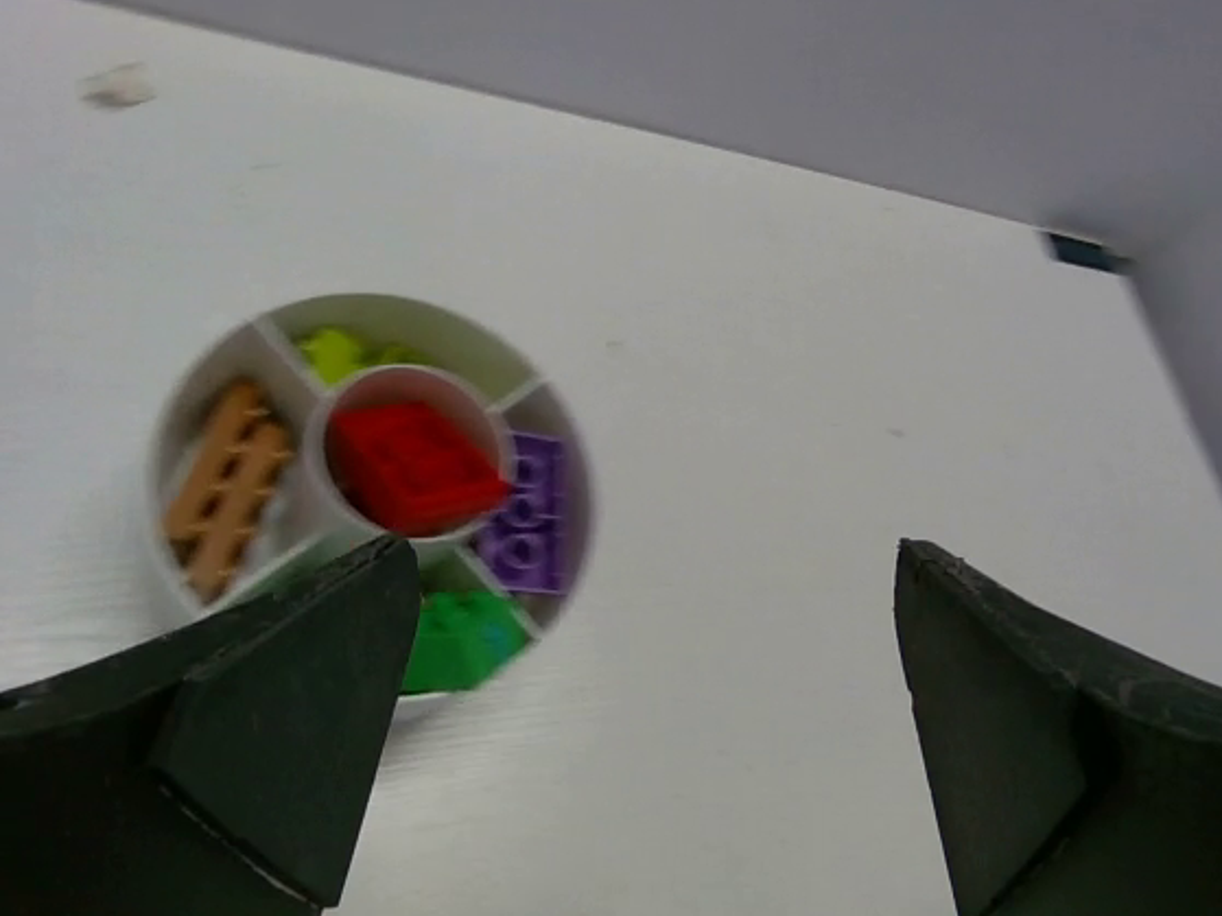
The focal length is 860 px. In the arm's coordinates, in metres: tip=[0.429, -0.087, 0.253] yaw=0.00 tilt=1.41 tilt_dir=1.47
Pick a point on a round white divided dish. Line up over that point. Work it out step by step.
Round white divided dish: pixel (254, 462)
Spot straight below the gripper: (369, 760)
Gap right in the picture ≈ -0.066 m
Gap up in the picture ≈ 0.078 m
Picture right, in the arm's axes = (cos(yaw), sin(yaw)) = (cos(0.00), sin(0.00)) = (1.000, 0.000)
Picture up, in the arm's axes = (-sin(yaw), cos(yaw)) = (0.000, 1.000)
Move = gap right × picture right + gap up × picture up = -0.066 × (1.000, 0.000) + 0.078 × (0.000, 1.000) = (-0.066, 0.078) m
Goal = tip + move = (0.429, -0.087) + (-0.066, 0.078) = (0.363, -0.009) m
Distance to move = √((-0.066)² + 0.078²) = 0.102 m
Lined up to begin with (within 0.02 m)? 0.102 ≥ 0.02, so no
